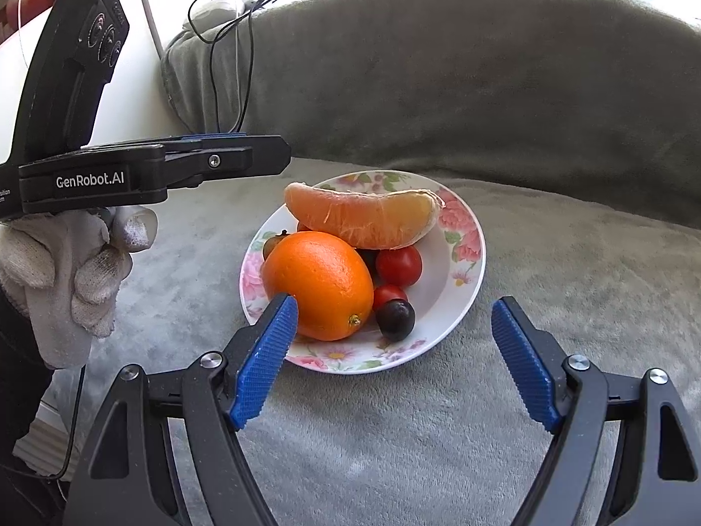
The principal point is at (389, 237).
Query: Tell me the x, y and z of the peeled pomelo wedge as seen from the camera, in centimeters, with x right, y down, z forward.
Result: (-1.3, 0.2, 19.4)
